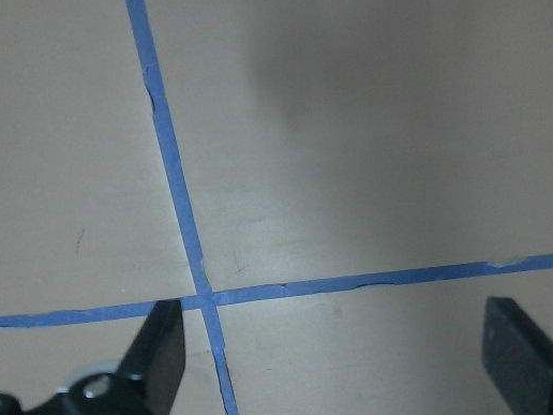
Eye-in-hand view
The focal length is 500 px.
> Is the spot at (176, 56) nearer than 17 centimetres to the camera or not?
No
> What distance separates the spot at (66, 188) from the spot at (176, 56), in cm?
10.3
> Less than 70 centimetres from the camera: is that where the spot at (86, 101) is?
Yes
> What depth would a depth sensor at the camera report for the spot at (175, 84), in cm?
27.2
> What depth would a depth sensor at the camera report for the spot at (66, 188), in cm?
29.9
